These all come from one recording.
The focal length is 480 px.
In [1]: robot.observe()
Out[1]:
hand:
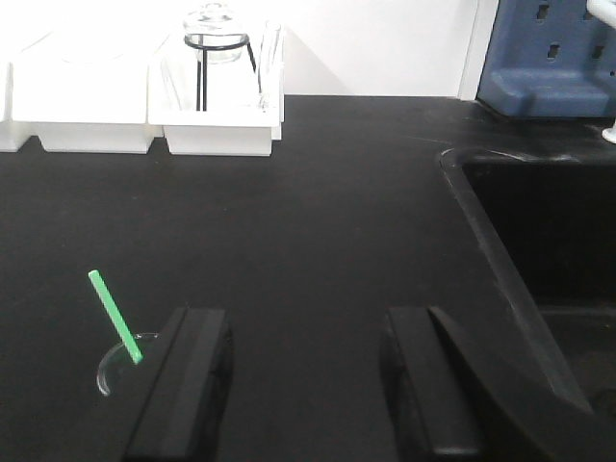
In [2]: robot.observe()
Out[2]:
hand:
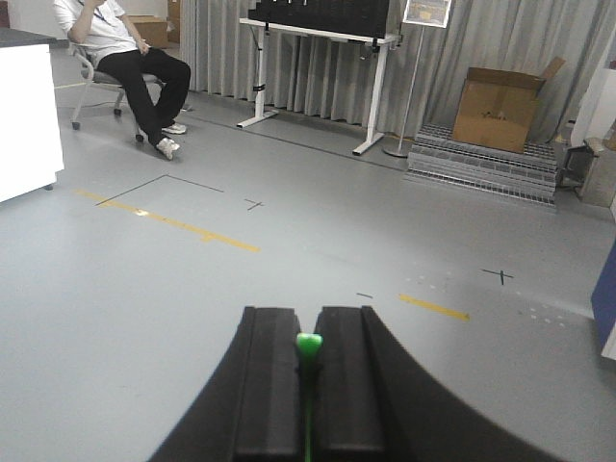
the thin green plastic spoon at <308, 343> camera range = 105 mm
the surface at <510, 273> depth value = 2210 mm
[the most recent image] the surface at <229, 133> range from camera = 3692 mm
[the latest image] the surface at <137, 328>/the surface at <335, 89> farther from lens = The surface at <335, 89>
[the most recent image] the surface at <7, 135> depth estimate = 2143 mm
